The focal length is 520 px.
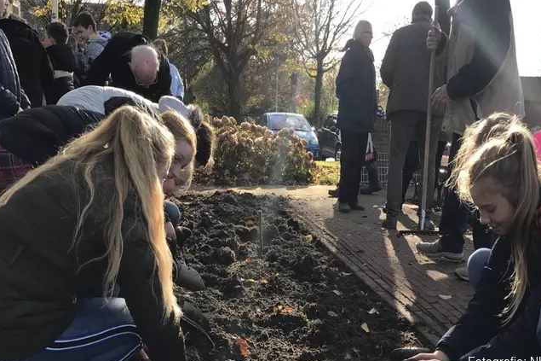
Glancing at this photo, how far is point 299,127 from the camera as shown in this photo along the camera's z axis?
57.7ft

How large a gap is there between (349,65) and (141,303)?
473cm

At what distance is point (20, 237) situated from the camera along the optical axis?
1.72 metres

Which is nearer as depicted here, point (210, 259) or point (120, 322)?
point (120, 322)

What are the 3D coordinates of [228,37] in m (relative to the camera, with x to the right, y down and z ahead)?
(-1.87, -6.42, 23.28)

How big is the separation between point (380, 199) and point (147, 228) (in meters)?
5.98

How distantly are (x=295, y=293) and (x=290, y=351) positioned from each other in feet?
2.43

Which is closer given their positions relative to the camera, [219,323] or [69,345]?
[69,345]

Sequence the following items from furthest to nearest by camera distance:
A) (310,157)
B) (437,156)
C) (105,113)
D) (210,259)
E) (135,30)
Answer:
(135,30), (310,157), (437,156), (210,259), (105,113)

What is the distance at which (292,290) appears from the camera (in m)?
3.63

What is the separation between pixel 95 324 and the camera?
1.92m

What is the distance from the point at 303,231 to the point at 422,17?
256cm

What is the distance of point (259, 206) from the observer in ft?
20.2

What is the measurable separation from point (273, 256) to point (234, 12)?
20.4m

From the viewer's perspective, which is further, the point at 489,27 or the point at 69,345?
the point at 489,27

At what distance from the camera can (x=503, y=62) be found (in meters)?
3.81

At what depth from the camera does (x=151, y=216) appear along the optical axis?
1851mm

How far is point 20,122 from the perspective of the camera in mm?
2584

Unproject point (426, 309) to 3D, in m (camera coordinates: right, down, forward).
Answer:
(0.99, 0.82, 3.30)

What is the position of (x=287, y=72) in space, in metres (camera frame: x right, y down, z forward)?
(1.05, -6.63, 31.73)

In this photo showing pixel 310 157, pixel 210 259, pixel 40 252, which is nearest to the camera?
pixel 40 252

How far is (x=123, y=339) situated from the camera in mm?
1995

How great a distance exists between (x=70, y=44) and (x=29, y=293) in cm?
584
